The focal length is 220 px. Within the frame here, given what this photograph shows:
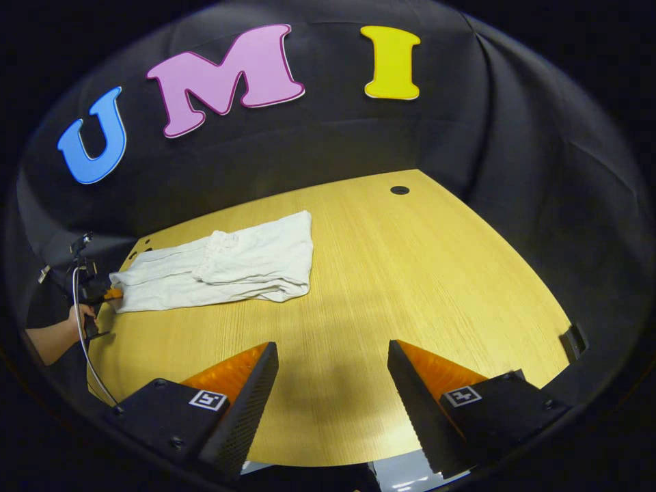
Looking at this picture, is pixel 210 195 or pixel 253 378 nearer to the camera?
pixel 253 378

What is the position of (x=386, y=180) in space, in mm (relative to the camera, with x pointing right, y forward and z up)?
(183, 641, 232)

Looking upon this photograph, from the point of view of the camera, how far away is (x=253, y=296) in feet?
1.26

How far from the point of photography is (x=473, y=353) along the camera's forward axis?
0.23 meters

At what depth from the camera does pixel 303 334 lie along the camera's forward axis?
0.31 m

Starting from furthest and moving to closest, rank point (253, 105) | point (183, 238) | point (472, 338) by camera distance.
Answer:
point (183, 238) > point (253, 105) > point (472, 338)

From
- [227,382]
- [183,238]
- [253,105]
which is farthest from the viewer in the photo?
[183,238]

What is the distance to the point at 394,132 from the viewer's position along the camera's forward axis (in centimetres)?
54.6

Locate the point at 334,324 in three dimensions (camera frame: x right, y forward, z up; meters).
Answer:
(0.010, 0.319, -0.137)

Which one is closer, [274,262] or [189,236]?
[274,262]

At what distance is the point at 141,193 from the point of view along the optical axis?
49.8 cm

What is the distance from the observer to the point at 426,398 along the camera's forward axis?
2.75 inches

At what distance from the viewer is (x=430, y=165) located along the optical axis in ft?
2.13

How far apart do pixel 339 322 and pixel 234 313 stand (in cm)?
19.5

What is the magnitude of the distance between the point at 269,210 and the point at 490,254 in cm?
58.2

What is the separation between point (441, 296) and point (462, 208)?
29.6 centimetres

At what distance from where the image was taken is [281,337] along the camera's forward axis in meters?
0.31

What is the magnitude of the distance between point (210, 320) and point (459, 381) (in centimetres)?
41.0

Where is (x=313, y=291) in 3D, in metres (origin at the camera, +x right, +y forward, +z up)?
(-0.025, 0.379, -0.091)

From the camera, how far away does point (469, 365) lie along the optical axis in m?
0.21

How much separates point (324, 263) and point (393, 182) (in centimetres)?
38.1

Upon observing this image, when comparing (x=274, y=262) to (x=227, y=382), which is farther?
(x=274, y=262)

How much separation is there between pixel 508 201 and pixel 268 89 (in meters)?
0.78
